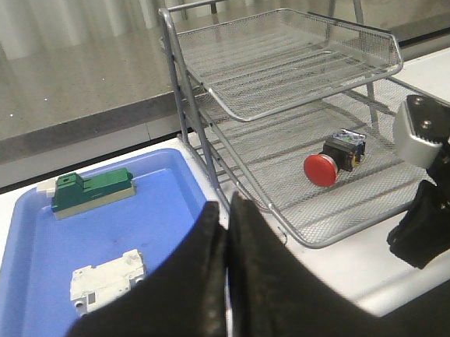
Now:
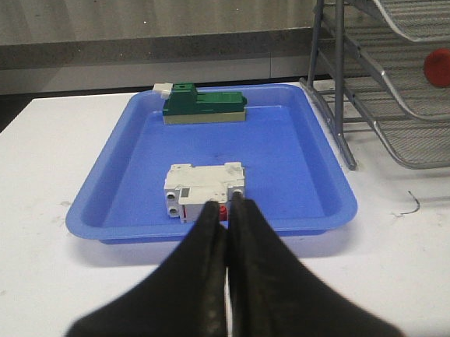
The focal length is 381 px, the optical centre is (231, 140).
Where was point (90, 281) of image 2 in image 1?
out of view
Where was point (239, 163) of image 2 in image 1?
[135, 250]
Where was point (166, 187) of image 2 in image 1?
[72, 298]
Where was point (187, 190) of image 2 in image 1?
[93, 295]
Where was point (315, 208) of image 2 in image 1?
hidden
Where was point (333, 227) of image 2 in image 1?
hidden
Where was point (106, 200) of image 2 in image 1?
[16, 325]
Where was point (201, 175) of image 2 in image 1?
[103, 274]
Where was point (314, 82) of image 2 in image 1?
[189, 135]
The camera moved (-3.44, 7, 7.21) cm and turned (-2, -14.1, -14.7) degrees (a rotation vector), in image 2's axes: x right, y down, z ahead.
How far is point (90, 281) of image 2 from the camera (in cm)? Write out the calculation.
In image 1: out of view, so can't triangulate
Depth by eye: about 32.0 cm
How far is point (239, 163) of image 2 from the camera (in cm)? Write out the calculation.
In image 1: (135, 250)
Lens distortion: small
With the camera's turn undone = (135, 250) rotated by (2, 14.1, 14.7) degrees = (208, 217)
Parallax in y = 217 - 163 = 54 px
Pixels from centre = 217 - 140 = 77 px
Depth = (focal length * move down - pixels from centre * move ahead) / parallax = (381 * 7 - 77 * 7.21) / 54 = (2667 - 555.17) / 54 = 2111.83 / 54 = 39.1 cm
